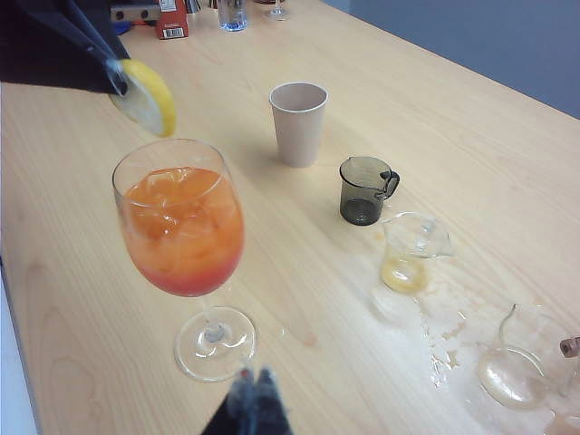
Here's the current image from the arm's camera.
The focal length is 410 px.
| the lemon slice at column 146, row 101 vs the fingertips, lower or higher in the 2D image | higher |
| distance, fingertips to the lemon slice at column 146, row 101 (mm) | 174 |
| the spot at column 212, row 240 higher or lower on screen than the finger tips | higher |
